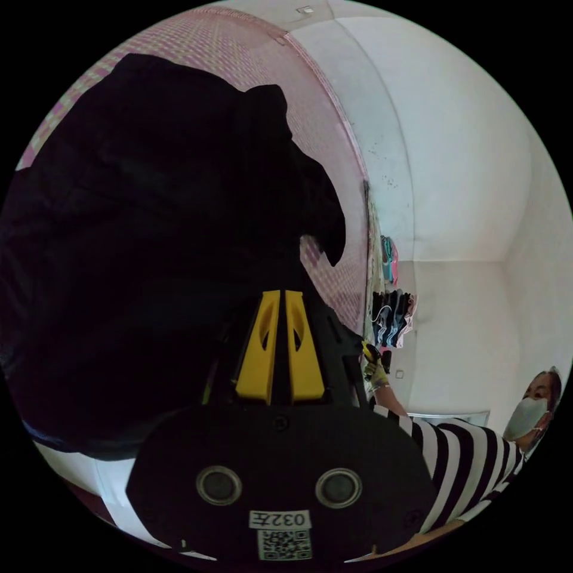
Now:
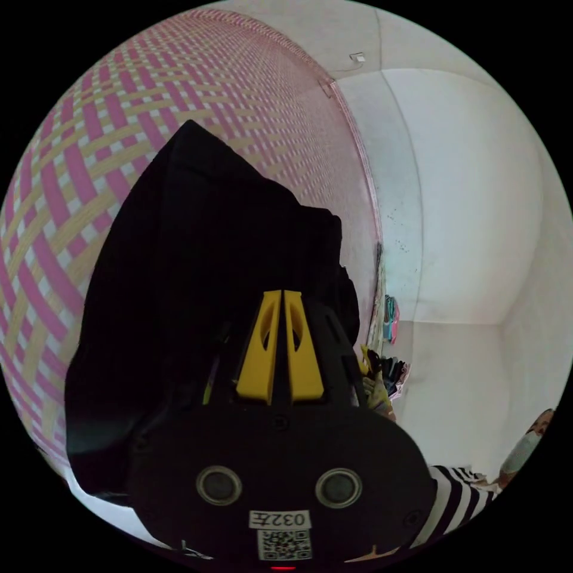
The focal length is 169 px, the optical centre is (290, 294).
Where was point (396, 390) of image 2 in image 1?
[405, 323]
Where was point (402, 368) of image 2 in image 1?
[409, 300]
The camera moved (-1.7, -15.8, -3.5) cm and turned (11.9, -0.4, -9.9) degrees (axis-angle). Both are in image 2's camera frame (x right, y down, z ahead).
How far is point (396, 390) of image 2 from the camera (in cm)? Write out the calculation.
Match in image 1: (405, 323)
Lens distortion: too large to triangulate
Depth ~ 91.9 cm
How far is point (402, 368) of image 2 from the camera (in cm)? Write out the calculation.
Match in image 1: (409, 300)
Lens distortion: too large to triangulate
Depth ~ 96.3 cm
